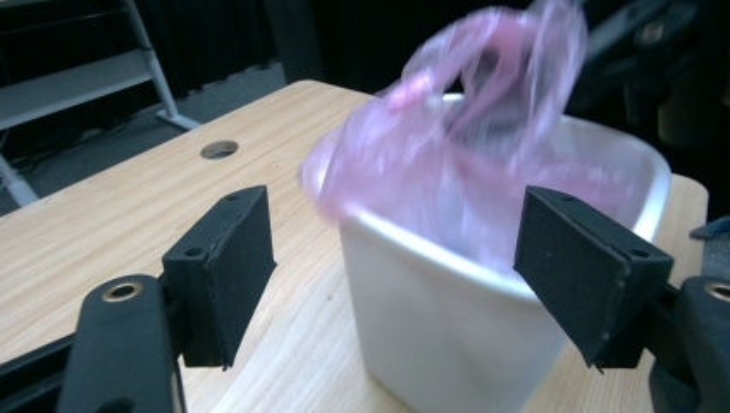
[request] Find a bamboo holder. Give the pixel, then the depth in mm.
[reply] Bamboo holder not found
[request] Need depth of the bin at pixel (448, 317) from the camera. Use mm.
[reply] 144 millimetres
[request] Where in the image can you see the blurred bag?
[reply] (465, 147)
